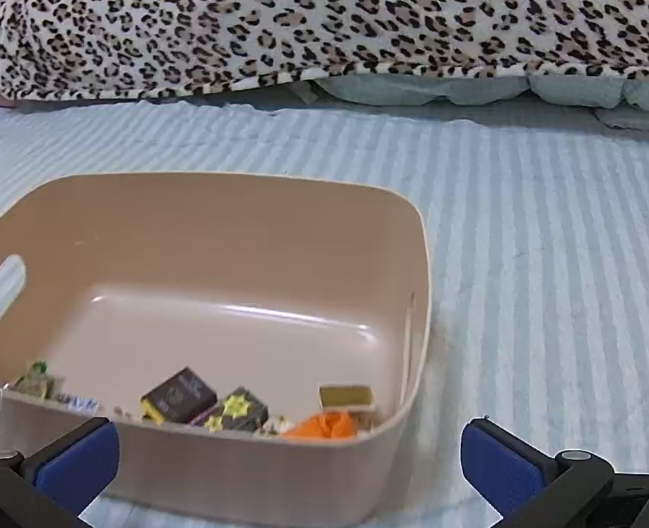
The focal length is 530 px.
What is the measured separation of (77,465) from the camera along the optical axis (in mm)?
96

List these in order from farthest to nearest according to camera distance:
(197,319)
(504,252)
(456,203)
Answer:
1. (456,203)
2. (504,252)
3. (197,319)

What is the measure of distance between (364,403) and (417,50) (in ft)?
1.599

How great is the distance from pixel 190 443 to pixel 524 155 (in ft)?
1.747

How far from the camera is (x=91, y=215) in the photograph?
389mm

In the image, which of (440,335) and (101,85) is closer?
(440,335)

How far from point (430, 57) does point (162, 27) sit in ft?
1.213

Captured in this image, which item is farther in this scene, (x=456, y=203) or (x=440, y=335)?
(x=456, y=203)

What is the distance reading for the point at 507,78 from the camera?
687 millimetres

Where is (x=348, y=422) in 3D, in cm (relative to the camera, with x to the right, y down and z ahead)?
(1.4, 8.8, 28.9)

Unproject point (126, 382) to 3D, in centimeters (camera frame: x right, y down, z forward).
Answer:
(-14.3, 8.5, 36.4)

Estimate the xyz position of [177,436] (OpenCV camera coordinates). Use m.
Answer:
(-0.059, 0.070, 0.205)

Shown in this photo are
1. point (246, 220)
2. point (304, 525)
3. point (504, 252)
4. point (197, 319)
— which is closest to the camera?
point (304, 525)

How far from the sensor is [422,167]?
1.928 ft

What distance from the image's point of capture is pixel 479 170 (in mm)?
577

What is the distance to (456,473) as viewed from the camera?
0.967 feet

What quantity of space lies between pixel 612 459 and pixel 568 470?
0.870ft

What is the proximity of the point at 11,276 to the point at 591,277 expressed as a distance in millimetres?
530

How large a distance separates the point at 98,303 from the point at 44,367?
84 millimetres

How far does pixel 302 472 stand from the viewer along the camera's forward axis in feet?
0.715

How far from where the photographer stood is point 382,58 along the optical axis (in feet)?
2.134

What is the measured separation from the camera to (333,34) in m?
0.644
